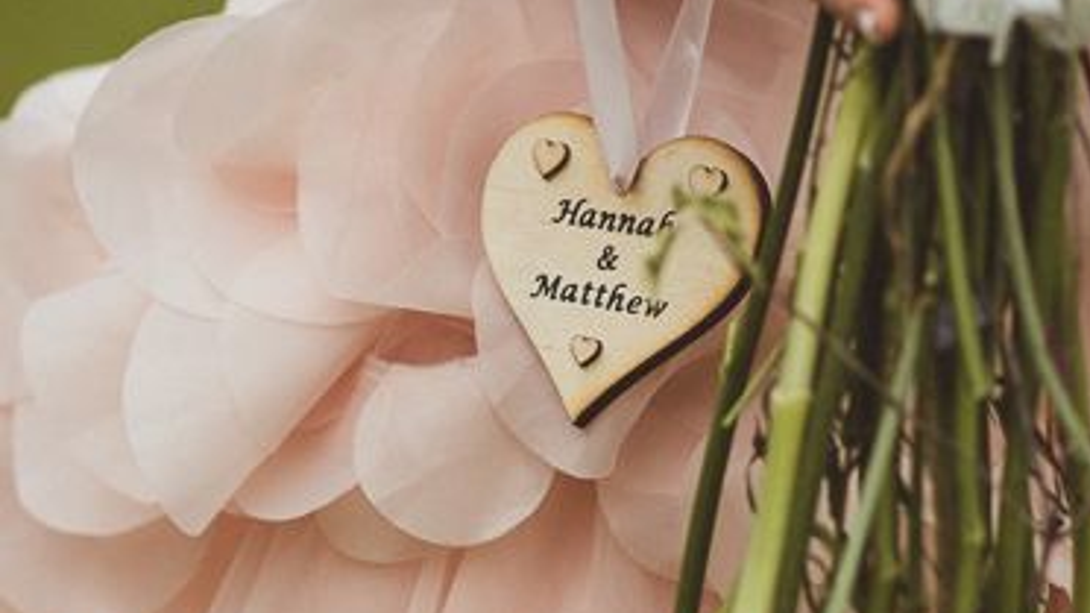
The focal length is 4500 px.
> Report the depth value at the wooden heart tag.
105.1 cm
> What's the camera depth reading for point x=947, y=10?
91.3 cm
> Please compute the straight-line distance between the wooden heart tag at pixel x=613, y=250 and point x=458, y=491.
6.7 cm
> Judging from the image, how far is point x=947, y=10 from point x=399, y=57?
22.5 cm
